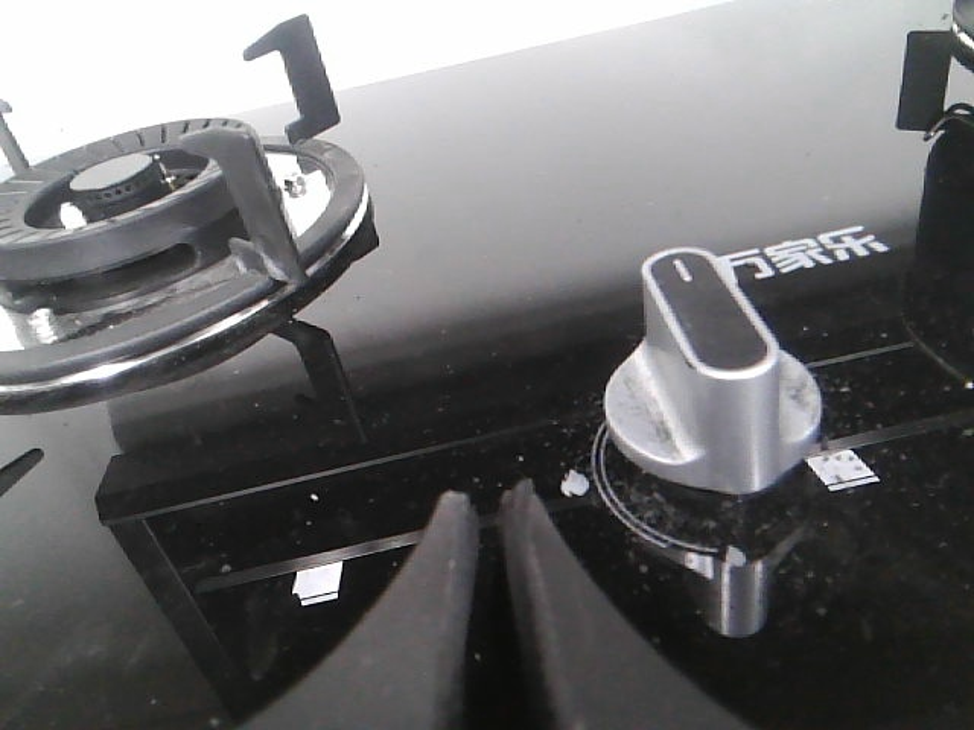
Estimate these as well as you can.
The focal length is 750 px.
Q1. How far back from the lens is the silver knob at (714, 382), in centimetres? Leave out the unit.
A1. 13.1

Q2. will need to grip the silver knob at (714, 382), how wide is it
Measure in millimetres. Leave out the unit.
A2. 39

